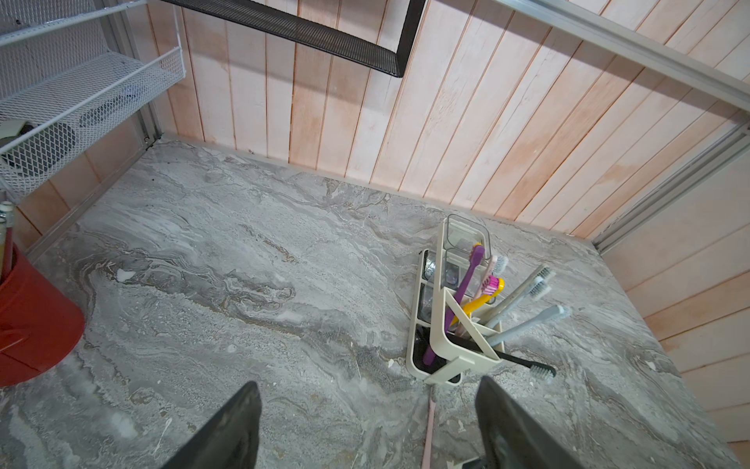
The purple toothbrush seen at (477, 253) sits 0.258 metres from the gripper's fingertips.
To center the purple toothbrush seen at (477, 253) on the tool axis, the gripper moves 0.131 metres to the right and 0.067 metres down.
